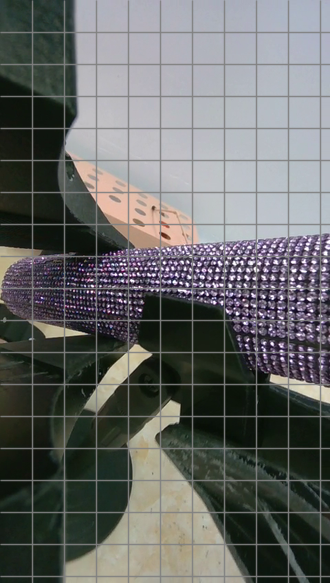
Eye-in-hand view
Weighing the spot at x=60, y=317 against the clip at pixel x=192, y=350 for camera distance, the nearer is the clip at pixel x=192, y=350.
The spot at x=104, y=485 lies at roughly 24.4 cm from the camera.
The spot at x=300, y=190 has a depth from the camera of 57.8 cm.
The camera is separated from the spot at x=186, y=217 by 56.9 cm.
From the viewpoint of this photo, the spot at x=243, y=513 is 9.6 cm away.
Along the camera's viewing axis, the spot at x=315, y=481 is 8.9 cm out.
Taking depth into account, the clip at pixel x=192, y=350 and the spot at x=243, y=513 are 5.8 cm apart.
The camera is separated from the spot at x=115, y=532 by 23.9 cm.
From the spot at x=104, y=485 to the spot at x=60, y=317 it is 18.9 cm.
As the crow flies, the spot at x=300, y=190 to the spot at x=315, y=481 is 59.7 cm.
